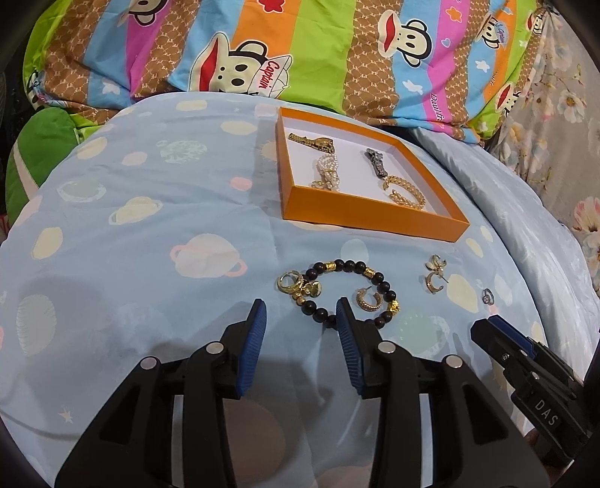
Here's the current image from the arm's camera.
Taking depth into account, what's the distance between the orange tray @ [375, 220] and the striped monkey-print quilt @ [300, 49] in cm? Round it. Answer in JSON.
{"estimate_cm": 47}
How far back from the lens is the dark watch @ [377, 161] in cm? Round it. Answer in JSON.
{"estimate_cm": 29}
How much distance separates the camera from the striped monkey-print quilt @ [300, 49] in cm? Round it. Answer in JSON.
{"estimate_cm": 39}
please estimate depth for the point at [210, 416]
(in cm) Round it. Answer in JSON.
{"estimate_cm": 5}
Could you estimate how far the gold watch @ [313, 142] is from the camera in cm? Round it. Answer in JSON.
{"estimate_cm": 28}
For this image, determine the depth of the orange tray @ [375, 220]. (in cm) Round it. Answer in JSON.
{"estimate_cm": 19}
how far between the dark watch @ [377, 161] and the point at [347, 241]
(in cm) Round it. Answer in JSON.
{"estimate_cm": 17}
